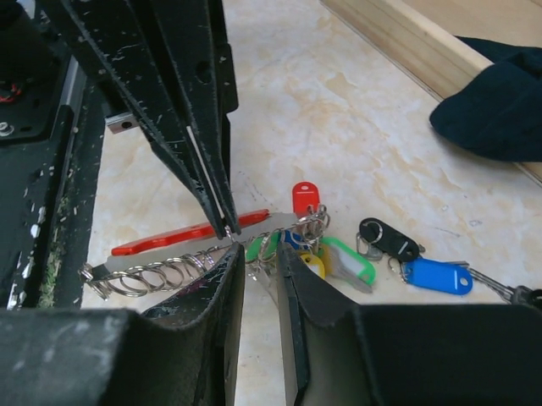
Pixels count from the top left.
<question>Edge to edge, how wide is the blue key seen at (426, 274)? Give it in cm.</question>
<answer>Width-wise, the blue key seen at (426, 274) comes in at 2.1 centimetres.</answer>
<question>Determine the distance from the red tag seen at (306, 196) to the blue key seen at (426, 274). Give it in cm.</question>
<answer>The estimated distance from the blue key seen at (426, 274) to the red tag seen at (306, 196) is 10.8 centimetres.</answer>
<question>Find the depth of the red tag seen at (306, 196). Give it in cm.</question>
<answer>From the lens, the red tag seen at (306, 196) is about 27.8 centimetres away.</answer>
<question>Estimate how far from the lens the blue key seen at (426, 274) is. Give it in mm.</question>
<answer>Measured from the camera, the blue key seen at (426, 274) is 241 millimetres away.</answer>
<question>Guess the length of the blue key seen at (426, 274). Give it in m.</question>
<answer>The object referred to as the blue key seen at (426, 274) is roughly 0.049 metres long.</answer>
